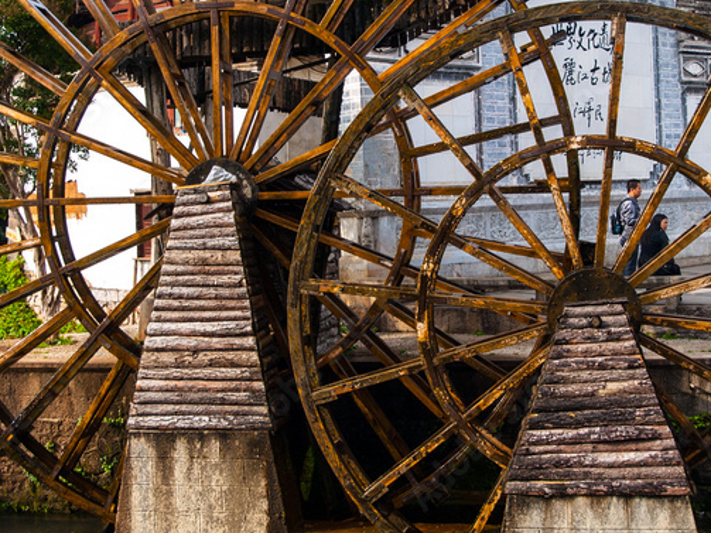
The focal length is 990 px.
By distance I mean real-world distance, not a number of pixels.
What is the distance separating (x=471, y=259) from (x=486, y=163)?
1.52 meters

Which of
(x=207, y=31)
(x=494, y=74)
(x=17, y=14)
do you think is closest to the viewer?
(x=494, y=74)

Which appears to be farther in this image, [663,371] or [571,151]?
[663,371]

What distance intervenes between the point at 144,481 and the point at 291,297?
1.73m

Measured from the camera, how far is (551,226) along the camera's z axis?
1459 cm

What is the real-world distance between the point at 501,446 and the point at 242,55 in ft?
15.1

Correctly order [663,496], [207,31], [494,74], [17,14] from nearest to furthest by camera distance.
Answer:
[663,496], [494,74], [207,31], [17,14]

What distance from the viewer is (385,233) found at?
12862 millimetres

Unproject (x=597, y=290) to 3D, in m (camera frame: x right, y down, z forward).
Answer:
(1.47, 0.14, 5.96)

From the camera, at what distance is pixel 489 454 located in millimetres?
5885

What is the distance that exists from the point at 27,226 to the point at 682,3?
38.8 feet

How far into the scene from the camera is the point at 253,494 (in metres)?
6.79

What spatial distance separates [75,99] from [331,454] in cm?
342

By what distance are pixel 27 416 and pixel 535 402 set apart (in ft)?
13.5

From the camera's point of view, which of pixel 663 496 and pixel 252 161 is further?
pixel 252 161

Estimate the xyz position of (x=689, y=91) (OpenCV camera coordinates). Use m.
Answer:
(5.71, -3.00, 16.70)

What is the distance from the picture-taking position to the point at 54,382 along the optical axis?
773cm

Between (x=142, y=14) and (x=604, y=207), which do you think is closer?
(x=604, y=207)

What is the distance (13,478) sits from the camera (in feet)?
31.0

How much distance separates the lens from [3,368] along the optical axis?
26.3 ft

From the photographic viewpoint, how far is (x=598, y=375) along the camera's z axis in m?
5.61

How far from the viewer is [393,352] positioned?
841 centimetres

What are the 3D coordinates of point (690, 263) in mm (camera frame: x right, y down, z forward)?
(5401, -49, 15803)
